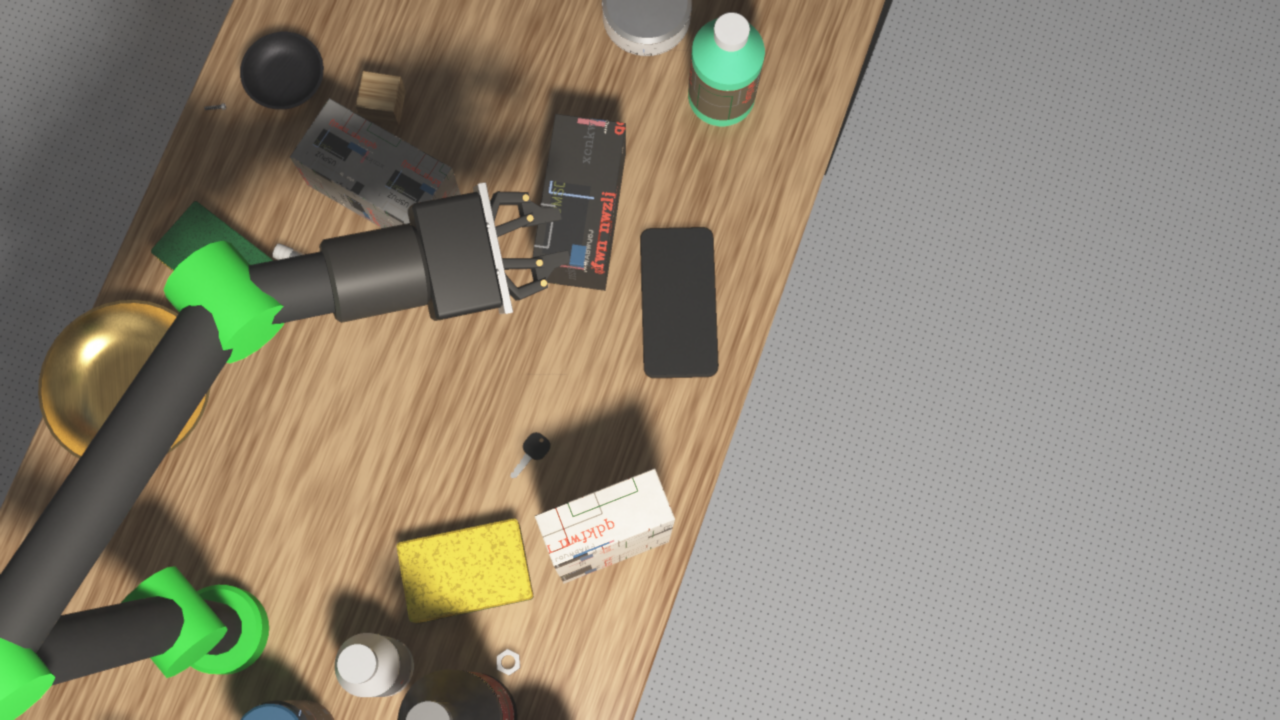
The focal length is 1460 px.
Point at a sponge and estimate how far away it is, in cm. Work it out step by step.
Pixel: (464, 571)
Edges: (403, 584), (526, 558)
Apparent size = √((526 − 403)² + (584 − 558)²) = 126 px
Real size ≈ 10.8 cm
Distance = focal length × real size ÷ apparent size = 1460 × 10.8 ÷ 126 = 125.1 cm
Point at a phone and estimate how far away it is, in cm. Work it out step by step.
Pixel: (678, 303)
Edges: (676, 228), (681, 377)
Apparent size = √((681 − 676)² + (377 − 228)²) = 149 px
Real size ≈ 14.1 cm
Distance = focal length × real size ÷ apparent size = 1460 × 14.1 ÷ 149 = 138.2 cm
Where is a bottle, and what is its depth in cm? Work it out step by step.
Pixel: (725, 70)
Edges: (690, 65), (760, 73)
Apparent size = √((760 − 690)² + (73 − 65)²) = 70 px
Real size ≈ 6.3 cm
Distance = focal length × real size ÷ apparent size = 1460 × 6.3 ÷ 70 = 131.4 cm
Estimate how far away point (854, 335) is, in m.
2.085
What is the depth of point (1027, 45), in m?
2.186
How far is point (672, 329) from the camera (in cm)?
134.1
